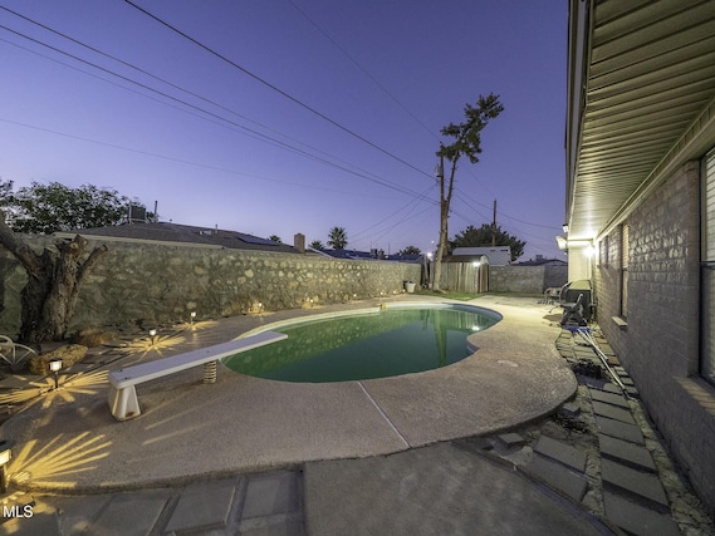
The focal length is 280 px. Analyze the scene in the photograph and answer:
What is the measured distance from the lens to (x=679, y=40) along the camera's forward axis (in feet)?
4.45

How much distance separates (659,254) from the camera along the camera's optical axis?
3031 mm

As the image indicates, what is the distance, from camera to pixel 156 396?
9.69ft

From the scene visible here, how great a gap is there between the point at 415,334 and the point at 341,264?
503 centimetres

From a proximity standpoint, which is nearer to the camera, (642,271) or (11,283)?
(642,271)

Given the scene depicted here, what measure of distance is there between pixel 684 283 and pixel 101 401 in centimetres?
551

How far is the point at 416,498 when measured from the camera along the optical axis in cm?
165

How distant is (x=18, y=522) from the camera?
4.75ft

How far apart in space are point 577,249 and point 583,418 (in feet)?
36.4

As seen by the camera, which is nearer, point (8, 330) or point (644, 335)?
point (644, 335)

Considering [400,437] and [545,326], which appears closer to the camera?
[400,437]

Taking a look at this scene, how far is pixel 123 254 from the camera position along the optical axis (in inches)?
238

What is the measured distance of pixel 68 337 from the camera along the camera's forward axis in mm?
4852

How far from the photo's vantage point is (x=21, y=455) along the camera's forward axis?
197 cm

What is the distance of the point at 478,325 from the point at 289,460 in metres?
7.47

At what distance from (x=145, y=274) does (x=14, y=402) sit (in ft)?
13.3

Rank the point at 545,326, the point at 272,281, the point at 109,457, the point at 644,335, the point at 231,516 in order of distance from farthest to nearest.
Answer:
the point at 272,281 → the point at 545,326 → the point at 644,335 → the point at 109,457 → the point at 231,516

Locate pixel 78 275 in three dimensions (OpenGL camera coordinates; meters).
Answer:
(-5.13, -0.14, -4.91)

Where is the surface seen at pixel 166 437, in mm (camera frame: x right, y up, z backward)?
(-1579, -1395, -2231)

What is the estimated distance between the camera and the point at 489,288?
17170 mm

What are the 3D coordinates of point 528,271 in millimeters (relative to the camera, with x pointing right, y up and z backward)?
(9803, -219, -16460)

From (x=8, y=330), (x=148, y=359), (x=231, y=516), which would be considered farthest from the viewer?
(x=8, y=330)

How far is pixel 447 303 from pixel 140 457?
10.4m
